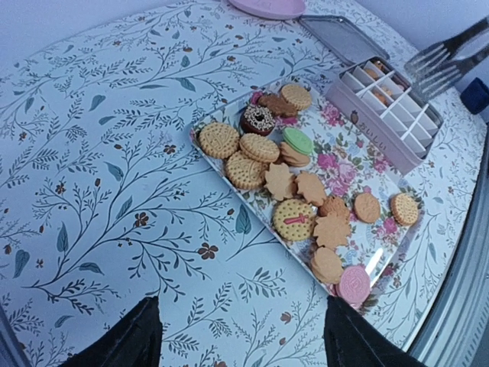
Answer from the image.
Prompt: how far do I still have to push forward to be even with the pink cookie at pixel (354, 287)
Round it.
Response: About 12 centimeters along the axis.

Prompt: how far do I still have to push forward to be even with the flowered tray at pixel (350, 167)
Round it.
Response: About 25 centimeters along the axis.

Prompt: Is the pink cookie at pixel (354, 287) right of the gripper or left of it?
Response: I'd say right.

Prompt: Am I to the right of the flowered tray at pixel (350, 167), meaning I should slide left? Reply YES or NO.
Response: NO

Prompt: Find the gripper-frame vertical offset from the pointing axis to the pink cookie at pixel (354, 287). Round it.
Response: In the gripper's frame, the vertical correction needed to align with the pink cookie at pixel (354, 287) is 13 centimeters down.

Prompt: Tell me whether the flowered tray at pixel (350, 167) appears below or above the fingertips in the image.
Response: The flowered tray at pixel (350, 167) appears above the fingertips in the image.

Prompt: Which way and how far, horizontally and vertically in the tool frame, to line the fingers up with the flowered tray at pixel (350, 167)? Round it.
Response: The gripper should go 15 centimeters right and 4 centimeters down.

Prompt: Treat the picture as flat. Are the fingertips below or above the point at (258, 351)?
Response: In the picture, the fingertips are above the point at (258, 351).

